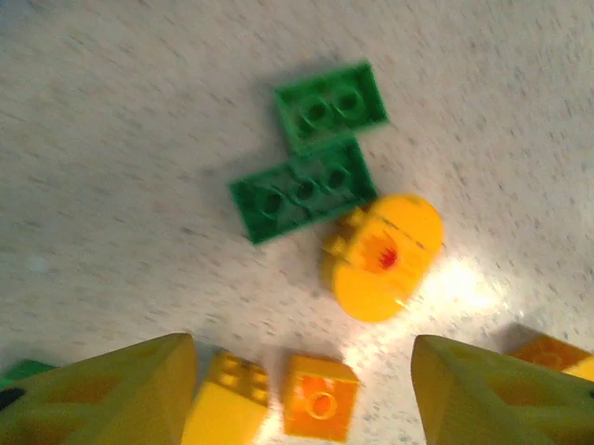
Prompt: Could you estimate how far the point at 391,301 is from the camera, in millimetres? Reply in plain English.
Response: The camera is separated from the point at 391,301 by 164 millimetres.

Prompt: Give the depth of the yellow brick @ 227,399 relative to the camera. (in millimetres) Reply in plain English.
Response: The camera is separated from the yellow brick @ 227,399 by 157 millimetres.

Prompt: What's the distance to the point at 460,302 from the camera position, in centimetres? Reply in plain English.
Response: The point at 460,302 appears at a camera distance of 20.2 centimetres.

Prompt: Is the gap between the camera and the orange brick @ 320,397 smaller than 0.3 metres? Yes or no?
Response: yes

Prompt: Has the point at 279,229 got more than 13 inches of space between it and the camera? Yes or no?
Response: no

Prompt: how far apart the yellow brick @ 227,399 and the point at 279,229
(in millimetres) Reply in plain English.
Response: The segment joining the yellow brick @ 227,399 and the point at 279,229 has a length of 78 millimetres.

